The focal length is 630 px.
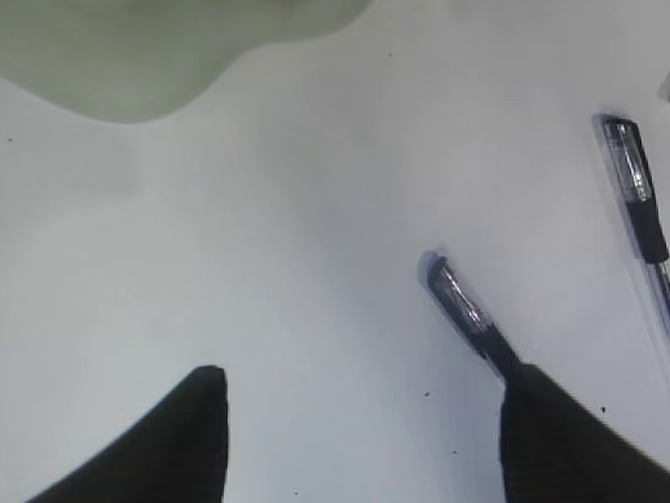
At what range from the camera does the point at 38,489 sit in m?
0.260

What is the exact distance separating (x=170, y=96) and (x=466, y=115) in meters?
0.117

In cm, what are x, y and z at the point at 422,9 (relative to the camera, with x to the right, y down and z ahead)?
(3.4, -9.5, 24.8)

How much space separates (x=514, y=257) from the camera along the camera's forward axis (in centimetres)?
27.6

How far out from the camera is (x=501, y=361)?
0.277 meters

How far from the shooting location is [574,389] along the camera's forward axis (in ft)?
0.967

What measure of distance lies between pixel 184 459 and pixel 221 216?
16.4 centimetres

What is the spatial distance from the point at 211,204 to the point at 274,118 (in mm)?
42

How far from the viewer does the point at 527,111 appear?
0.863 feet

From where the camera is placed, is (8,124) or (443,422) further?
(443,422)

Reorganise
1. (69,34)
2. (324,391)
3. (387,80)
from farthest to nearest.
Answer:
(324,391) > (387,80) > (69,34)

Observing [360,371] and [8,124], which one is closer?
[8,124]

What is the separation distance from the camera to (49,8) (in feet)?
0.720

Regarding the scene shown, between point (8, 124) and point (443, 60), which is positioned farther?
point (443, 60)

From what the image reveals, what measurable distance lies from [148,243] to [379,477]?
0.144 m

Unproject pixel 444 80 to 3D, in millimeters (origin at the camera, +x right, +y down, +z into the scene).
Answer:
(44, -69, 255)

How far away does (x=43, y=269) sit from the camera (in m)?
0.244

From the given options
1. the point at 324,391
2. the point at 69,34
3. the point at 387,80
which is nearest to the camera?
the point at 69,34

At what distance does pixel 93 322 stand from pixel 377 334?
0.372 feet

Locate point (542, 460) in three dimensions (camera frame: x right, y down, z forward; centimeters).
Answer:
(3.2, 3.2, 9.8)

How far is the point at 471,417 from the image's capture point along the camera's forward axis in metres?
0.288

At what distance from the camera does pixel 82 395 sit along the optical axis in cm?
25.6

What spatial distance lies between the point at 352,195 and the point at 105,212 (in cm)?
9.5
